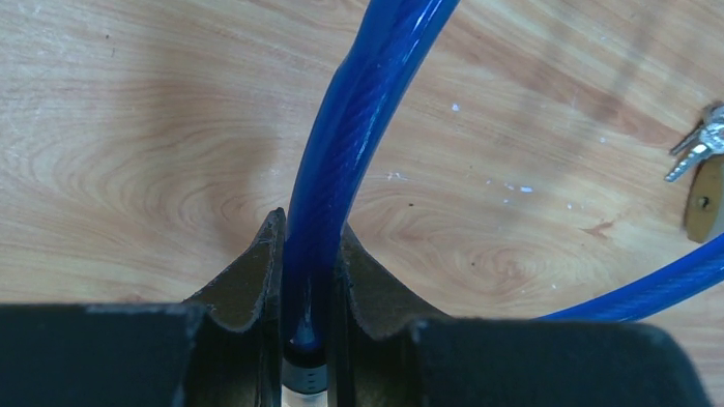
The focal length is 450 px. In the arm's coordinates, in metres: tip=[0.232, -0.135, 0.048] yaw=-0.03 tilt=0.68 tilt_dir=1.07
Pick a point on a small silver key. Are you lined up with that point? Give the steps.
Small silver key: pixel (715, 135)
Where the gripper would land if lowered straight down: (275, 185)
Gap right in the image ≈ 0.270 m
Gap up in the image ≈ 0.007 m
Image right, in the arm's axes = (cos(yaw), sin(yaw)) = (cos(-0.03), sin(-0.03)) = (1.000, -0.030)
Image up, in the arm's axes = (-sin(yaw), cos(yaw)) = (0.030, 1.000)
Move = gap right × image right + gap up × image up = 0.270 × (1.000, -0.030) + 0.007 × (0.030, 1.000) = (0.270, -0.001) m
Target = tip + move = (0.232, -0.135) + (0.270, -0.001) = (0.502, -0.136) m
Distance to move = √(0.270² + (-0.001)²) = 0.270 m
Lined up (within 0.02 m)? 0.270 ≥ 0.02, so no
